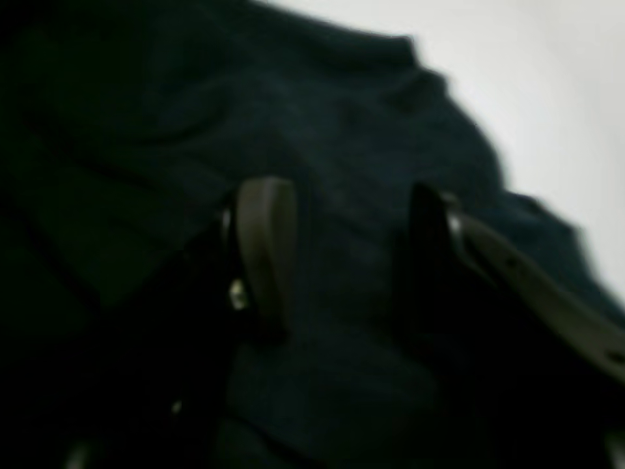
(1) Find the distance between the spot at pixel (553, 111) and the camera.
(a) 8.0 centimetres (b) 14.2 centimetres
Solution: (b)
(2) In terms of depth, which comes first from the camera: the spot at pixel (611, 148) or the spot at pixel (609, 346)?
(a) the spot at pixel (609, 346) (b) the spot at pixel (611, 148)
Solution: (a)
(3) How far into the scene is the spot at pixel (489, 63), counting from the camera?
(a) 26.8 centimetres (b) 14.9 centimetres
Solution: (b)
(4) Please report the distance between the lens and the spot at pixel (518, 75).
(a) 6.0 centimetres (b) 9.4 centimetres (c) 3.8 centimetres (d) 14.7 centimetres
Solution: (d)
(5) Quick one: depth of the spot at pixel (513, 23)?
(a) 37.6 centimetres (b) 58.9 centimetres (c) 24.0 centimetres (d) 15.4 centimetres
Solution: (d)
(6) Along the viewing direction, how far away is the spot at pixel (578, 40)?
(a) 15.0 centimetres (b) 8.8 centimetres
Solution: (a)
